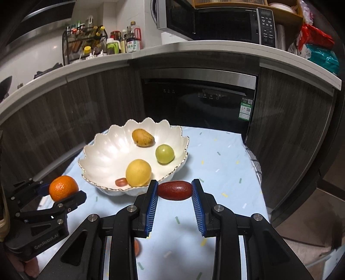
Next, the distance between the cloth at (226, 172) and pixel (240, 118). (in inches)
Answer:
approximately 10.4 inches
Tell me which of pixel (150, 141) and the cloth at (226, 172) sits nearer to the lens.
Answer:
the cloth at (226, 172)
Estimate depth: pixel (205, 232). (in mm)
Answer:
approximately 62 millimetres
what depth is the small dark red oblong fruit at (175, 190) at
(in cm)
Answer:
approximately 10.8 centimetres
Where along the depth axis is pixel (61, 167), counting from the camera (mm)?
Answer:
approximately 476 millimetres
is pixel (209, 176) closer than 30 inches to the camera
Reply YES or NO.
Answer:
YES
